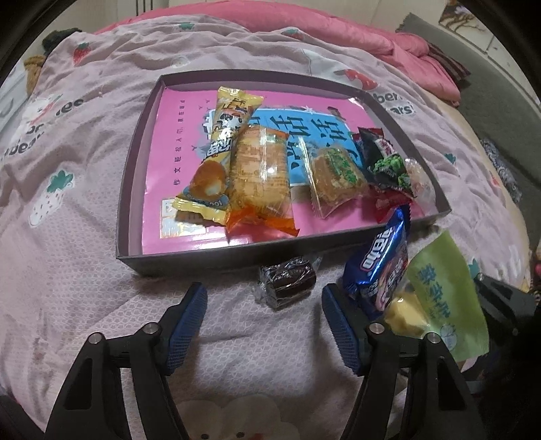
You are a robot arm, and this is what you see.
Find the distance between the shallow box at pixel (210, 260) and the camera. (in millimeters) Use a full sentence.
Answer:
Seen from the camera, the shallow box at pixel (210, 260) lies at a depth of 112 mm.
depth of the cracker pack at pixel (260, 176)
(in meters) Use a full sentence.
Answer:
Seen from the camera, the cracker pack at pixel (260, 176) lies at a depth of 0.134 m.
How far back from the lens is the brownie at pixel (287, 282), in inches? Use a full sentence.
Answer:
The brownie at pixel (287, 282) sits 4.5 in from the camera.
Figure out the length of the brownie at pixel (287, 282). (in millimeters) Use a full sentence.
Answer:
The maximum extent of the brownie at pixel (287, 282) is roughly 39 mm.
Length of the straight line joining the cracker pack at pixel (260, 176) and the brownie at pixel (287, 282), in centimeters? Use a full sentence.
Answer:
The distance separating the cracker pack at pixel (260, 176) and the brownie at pixel (287, 282) is roughly 6.9 cm.
